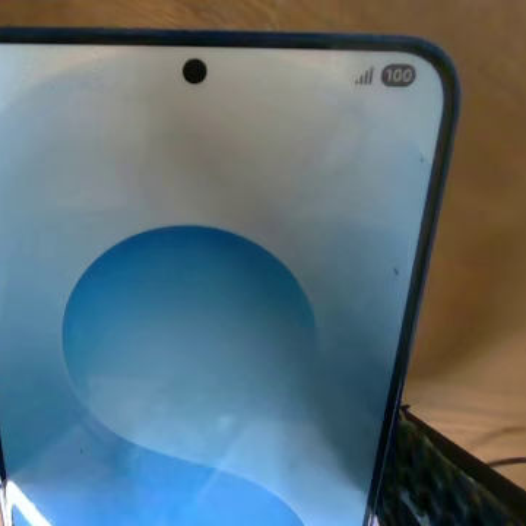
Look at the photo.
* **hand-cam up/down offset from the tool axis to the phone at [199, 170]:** Up: 5 cm
